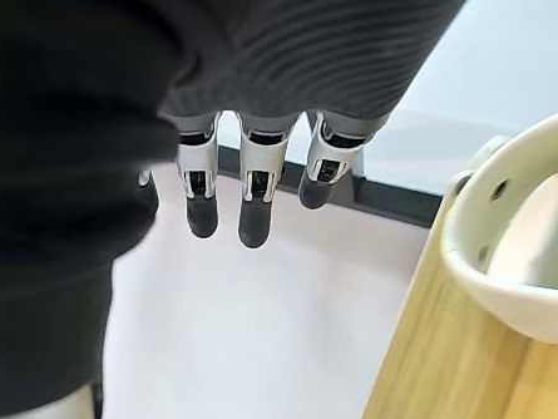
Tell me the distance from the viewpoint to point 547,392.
Roughly 18.1 centimetres from the viewpoint.
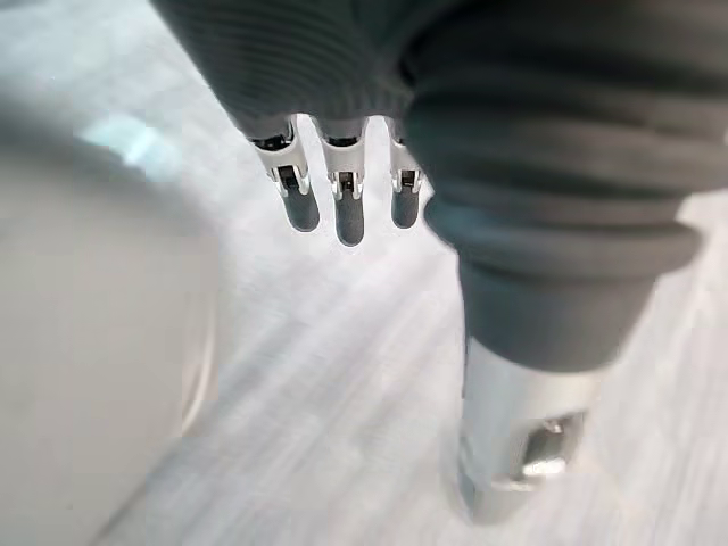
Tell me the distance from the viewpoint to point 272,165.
Roughly 13.9 centimetres from the viewpoint.
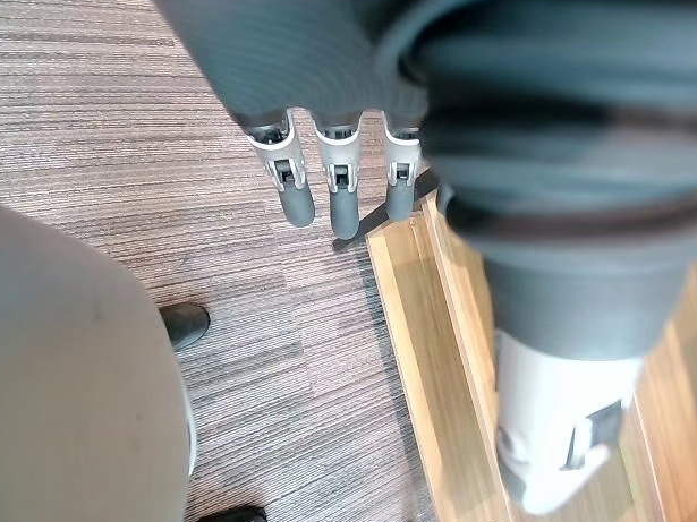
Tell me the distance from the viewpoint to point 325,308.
Roughly 59.1 centimetres from the viewpoint.
